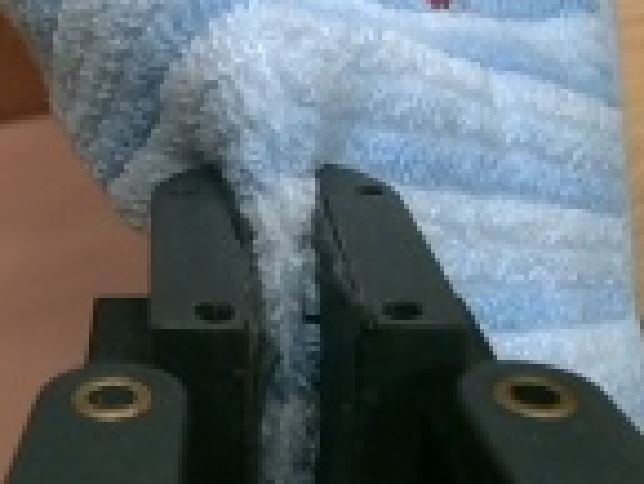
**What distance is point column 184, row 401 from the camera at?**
0.070 metres

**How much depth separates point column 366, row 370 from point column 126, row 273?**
0.224 metres

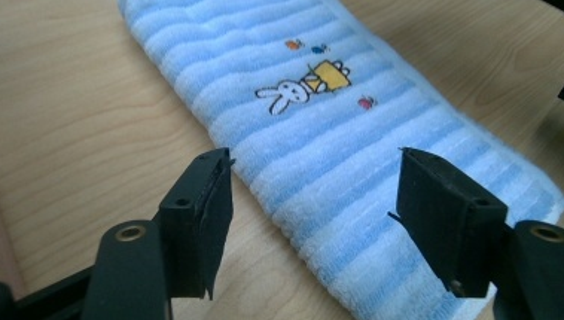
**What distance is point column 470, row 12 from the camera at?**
0.274 metres

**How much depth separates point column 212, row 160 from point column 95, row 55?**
0.110 metres

